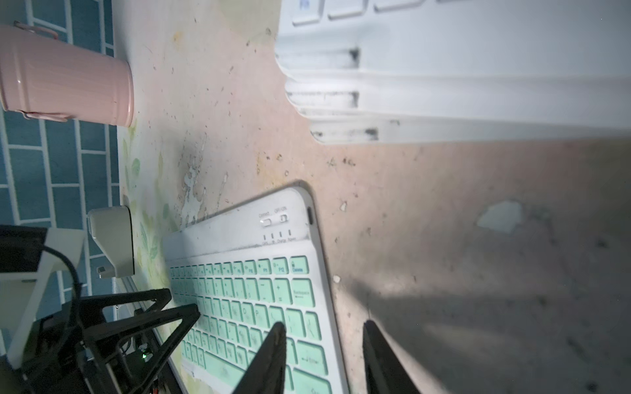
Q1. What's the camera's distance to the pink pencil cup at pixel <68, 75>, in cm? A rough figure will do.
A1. 27 centimeters

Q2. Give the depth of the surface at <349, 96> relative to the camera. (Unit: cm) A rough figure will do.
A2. 8 centimeters

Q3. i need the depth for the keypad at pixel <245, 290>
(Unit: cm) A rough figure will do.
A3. 16 centimeters

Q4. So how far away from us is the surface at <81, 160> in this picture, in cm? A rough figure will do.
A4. 42 centimeters

